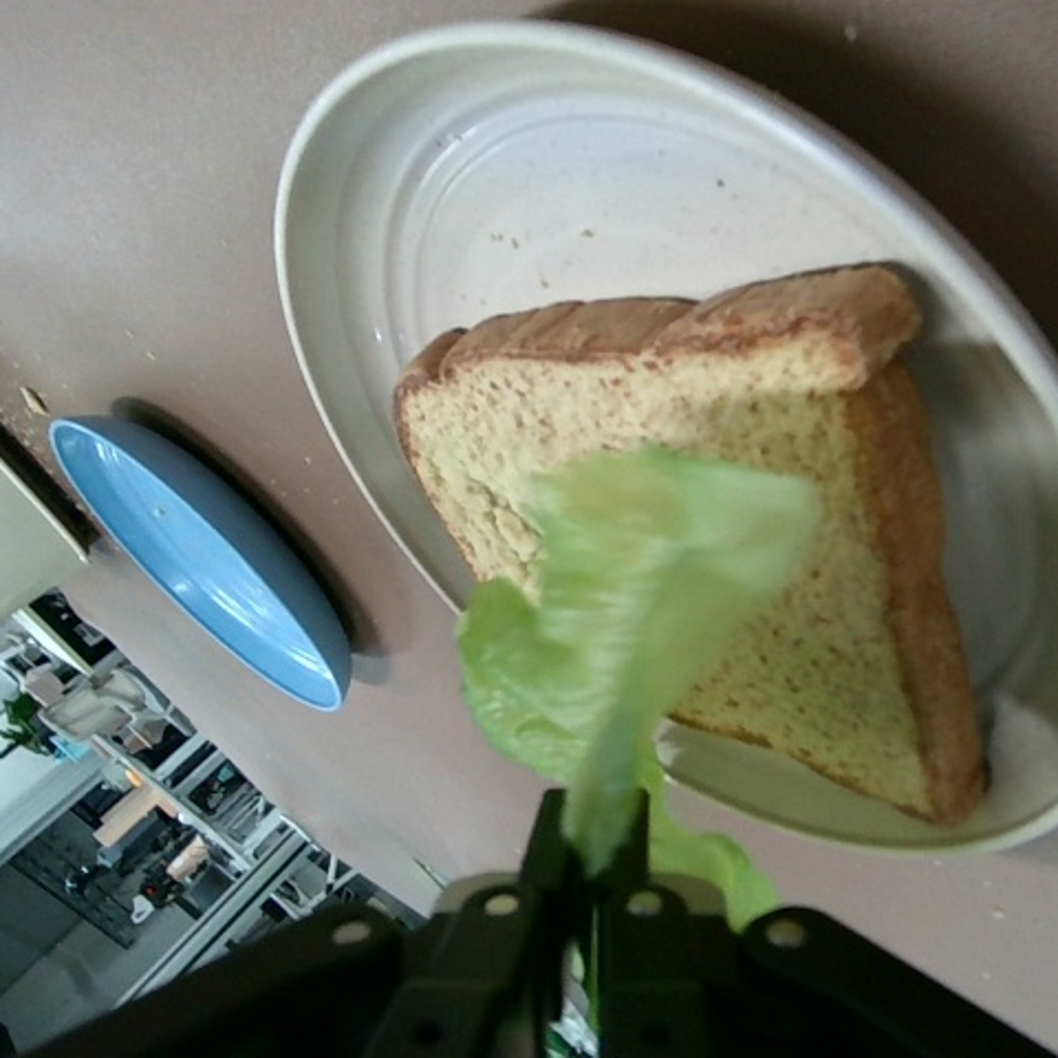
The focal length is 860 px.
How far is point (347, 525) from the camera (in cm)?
34.9
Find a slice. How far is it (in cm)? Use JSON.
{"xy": [779, 375], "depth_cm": 13.0}
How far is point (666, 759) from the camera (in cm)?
24.0
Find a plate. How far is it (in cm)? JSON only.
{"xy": [157, 527], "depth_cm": 47.4}
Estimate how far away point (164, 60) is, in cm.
21.2
